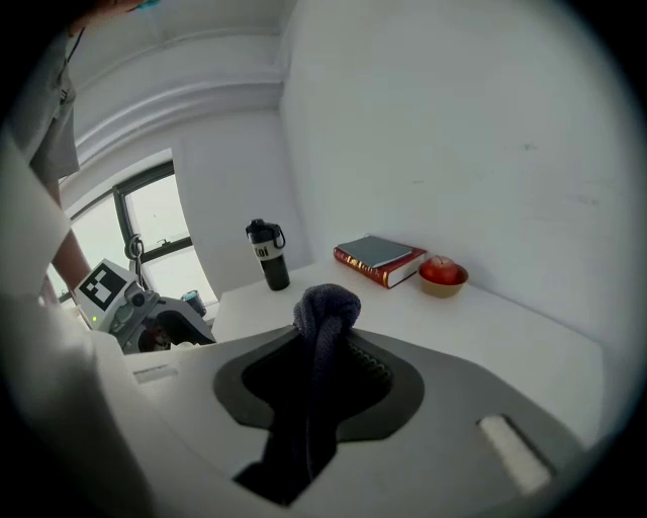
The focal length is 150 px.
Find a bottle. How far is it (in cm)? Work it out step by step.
Position in the image: (270, 257)
Edges: (258, 218), (286, 285)
Apparent size = √((286 - 258)² + (285 - 218)²) = 73 px
Physical size ≈ 21.4 cm
Depth = focal length × physical size / apparent size = 150 × 21.4 / 73 = 44.0 cm
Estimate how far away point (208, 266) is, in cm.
131.1
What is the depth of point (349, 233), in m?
0.766
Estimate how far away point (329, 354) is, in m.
0.089
